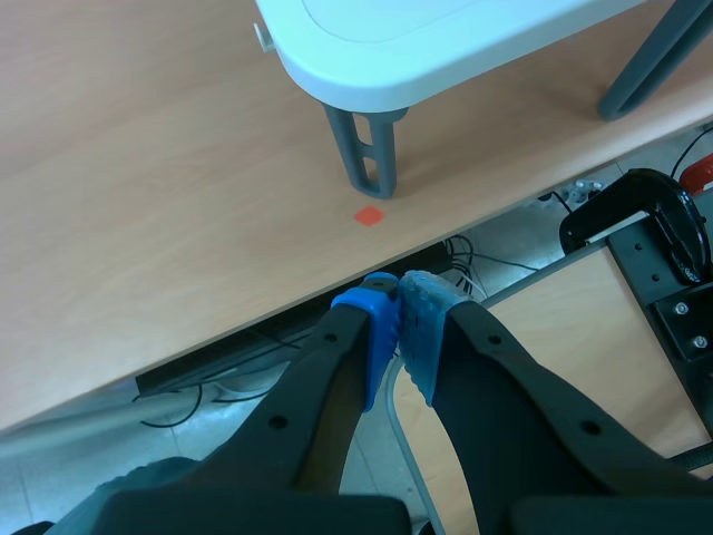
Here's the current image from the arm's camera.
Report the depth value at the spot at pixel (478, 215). 0.434 meters.
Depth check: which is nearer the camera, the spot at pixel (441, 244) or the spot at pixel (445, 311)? The spot at pixel (445, 311).
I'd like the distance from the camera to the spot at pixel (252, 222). 0.463 meters.
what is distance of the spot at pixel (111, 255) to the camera 0.477 meters.
